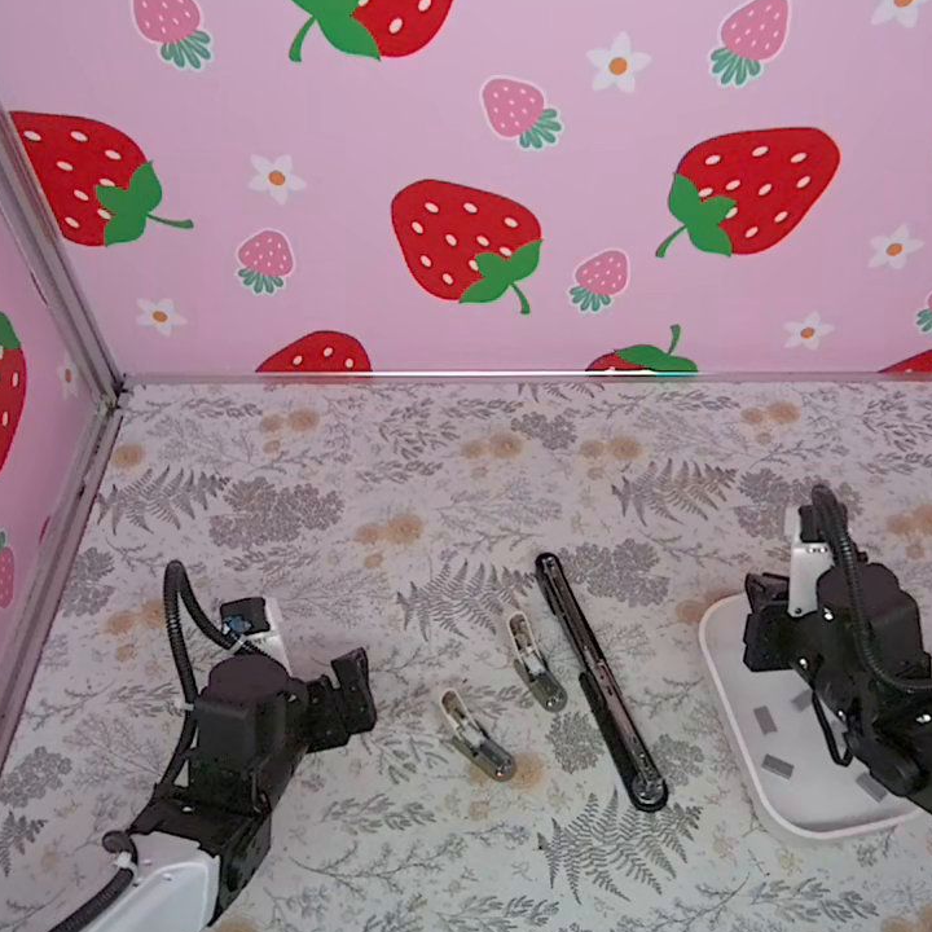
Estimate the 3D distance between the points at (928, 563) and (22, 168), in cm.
108.6
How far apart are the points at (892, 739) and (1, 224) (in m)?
1.017
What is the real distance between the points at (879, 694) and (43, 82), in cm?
96.0
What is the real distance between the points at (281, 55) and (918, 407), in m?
0.868
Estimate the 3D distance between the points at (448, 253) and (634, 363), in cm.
30.0
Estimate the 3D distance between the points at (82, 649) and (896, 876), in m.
0.830
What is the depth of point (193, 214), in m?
1.088
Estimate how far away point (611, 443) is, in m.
1.174
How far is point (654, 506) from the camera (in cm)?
111.3
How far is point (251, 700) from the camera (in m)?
0.669
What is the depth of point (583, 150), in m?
1.031
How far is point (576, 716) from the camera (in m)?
0.942
